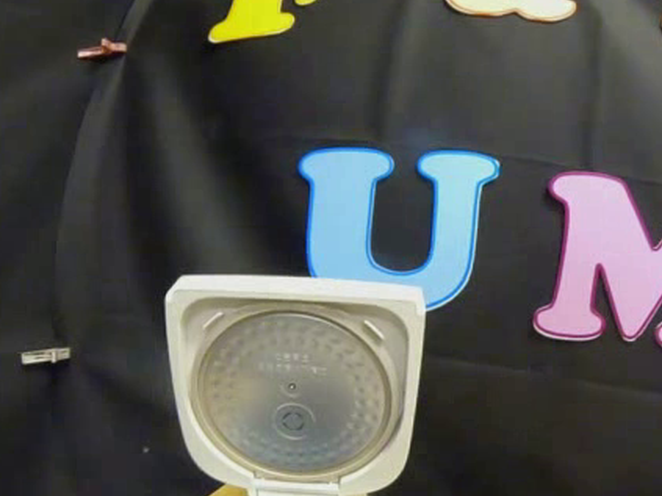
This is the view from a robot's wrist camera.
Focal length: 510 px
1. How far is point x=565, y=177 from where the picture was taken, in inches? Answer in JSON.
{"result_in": 28.6}
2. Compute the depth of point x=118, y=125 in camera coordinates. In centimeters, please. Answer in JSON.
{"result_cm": 99.0}
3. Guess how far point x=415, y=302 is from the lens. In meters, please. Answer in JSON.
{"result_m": 0.413}
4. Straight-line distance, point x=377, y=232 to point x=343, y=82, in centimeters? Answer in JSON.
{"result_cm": 33.2}
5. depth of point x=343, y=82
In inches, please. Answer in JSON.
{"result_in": 34.6}
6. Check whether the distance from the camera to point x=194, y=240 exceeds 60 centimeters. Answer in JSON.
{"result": true}
